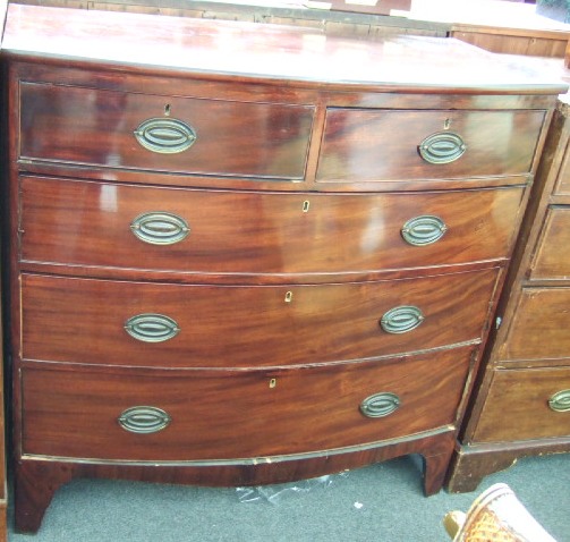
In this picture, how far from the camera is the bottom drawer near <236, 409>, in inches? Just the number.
89.4
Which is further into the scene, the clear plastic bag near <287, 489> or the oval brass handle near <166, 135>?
clear plastic bag
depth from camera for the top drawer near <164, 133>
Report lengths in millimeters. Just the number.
1981
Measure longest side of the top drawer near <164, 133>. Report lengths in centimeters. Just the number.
49.3
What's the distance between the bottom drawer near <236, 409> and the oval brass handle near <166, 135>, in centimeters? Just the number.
59.3
